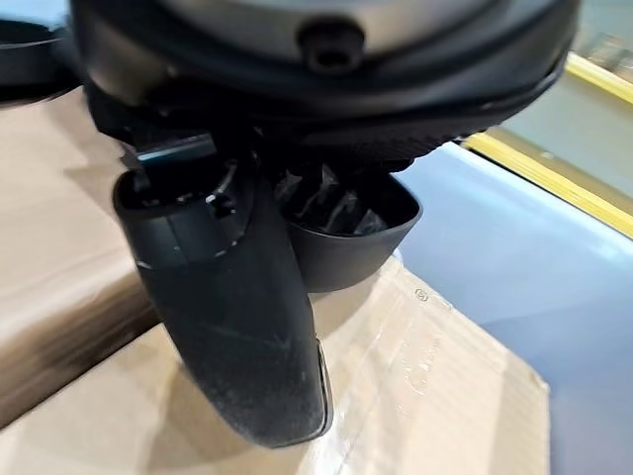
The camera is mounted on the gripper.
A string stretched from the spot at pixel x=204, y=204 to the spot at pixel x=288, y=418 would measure 2.8 in.
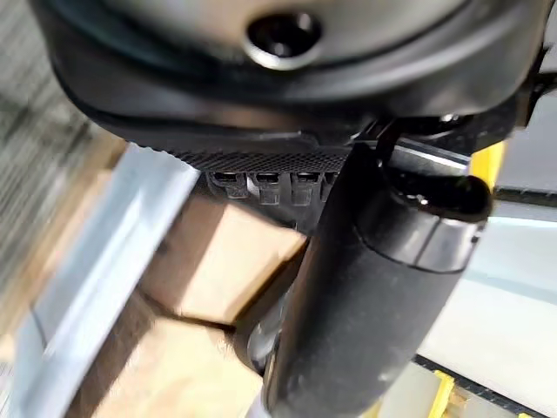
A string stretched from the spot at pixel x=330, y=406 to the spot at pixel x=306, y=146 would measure 3.1 in.
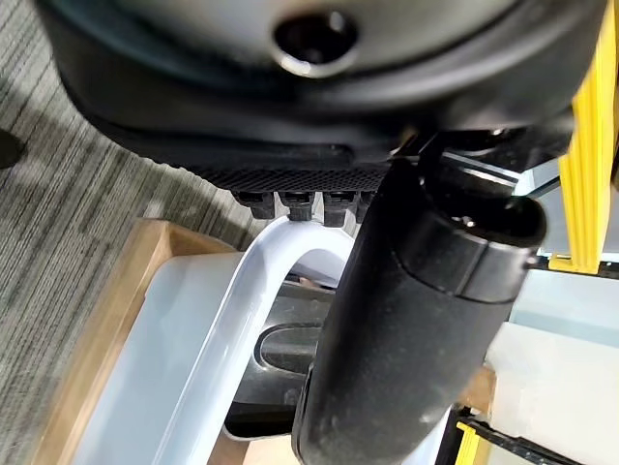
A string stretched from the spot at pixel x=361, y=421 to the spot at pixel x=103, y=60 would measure 3.7 in.
